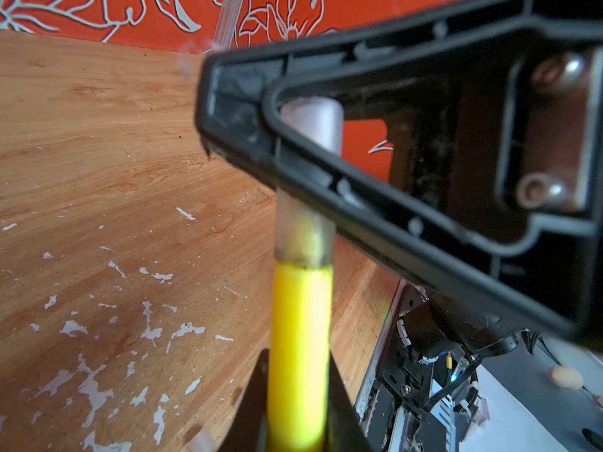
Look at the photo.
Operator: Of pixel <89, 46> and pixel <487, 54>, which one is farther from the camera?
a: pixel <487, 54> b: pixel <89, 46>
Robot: b: pixel <89, 46>
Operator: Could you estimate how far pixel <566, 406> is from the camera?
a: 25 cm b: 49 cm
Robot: b: 49 cm
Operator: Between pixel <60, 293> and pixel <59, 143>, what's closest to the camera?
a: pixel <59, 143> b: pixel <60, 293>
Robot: b: pixel <60, 293>
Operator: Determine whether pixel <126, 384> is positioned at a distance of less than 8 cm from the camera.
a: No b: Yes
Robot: a: No
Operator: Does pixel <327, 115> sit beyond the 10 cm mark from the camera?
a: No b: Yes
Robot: a: No
